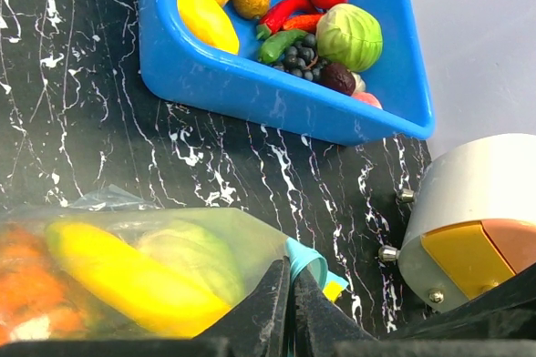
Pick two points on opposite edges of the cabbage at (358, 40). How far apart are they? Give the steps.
Actual size: about 9.7 cm
Opposite edges: (319, 21), (381, 51)
Apparent size = sqrt((381 - 319)^2 + (51 - 21)^2) = 69 px
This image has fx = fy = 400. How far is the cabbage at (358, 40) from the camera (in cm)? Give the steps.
Depth = focal length * actual size / apparent size = 400 * 9.7 / 69 = 56.2 cm
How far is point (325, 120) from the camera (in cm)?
48.7
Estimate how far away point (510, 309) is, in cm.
18.6
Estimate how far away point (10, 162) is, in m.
0.312
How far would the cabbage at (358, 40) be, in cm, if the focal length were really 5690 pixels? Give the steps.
Depth = focal length * actual size / apparent size = 5690 * 9.7 / 69 = 799.9 cm
